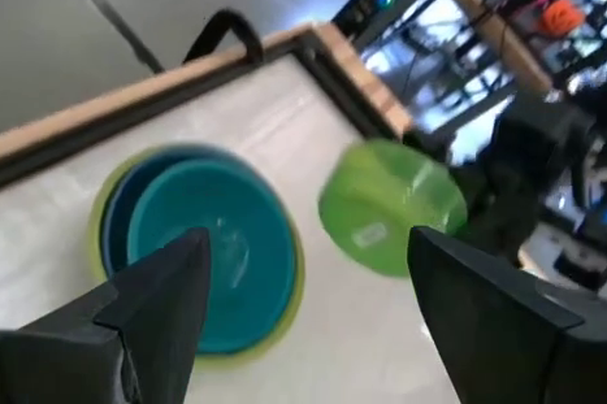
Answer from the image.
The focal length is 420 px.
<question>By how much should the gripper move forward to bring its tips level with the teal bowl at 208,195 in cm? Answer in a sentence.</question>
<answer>Along the gripper's pointing direction, the teal bowl at 208,195 lies ahead of the fingertips by 25.4 cm.</answer>
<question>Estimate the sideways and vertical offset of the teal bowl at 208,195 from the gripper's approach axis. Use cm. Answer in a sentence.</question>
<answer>To center the teal bowl at 208,195 on the tool axis, the gripper moves 6.8 cm left and 9.3 cm down.</answer>
